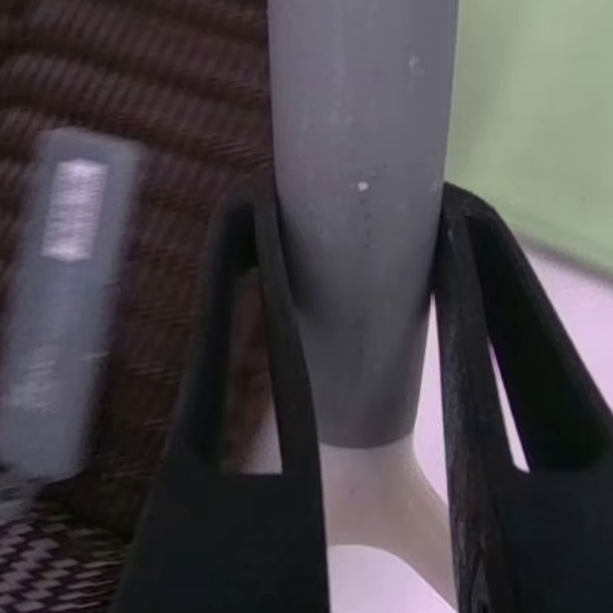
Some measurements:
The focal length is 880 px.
<question>I want to know how far the slim grey case @ (57, 305) is from the camera.
A) 104.6 in B) 25.4 in C) 12.5 in D) 51.5 in</question>
<answer>C</answer>
<question>How much length does the slim grey case @ (57, 305) have?
A) 3.3 in B) 5.8 in</question>
<answer>B</answer>
<question>how wide would u say the slim grey case @ (57, 305) is
A) 1.6 in B) 1.0 in</question>
<answer>A</answer>
